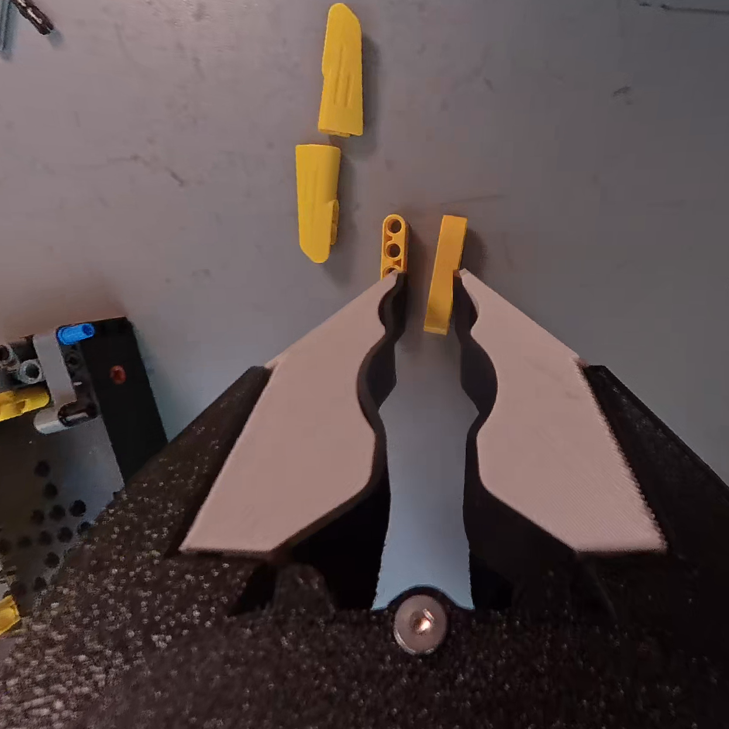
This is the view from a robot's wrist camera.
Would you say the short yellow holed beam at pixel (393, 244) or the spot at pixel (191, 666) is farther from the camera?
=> short yellow holed beam at pixel (393, 244)
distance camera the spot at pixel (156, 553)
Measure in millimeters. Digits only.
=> 70
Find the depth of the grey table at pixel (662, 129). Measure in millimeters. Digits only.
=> 132
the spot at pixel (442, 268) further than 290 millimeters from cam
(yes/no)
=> No
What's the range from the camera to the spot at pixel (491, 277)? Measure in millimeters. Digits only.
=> 155
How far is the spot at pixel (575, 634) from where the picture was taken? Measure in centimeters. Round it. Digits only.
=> 5
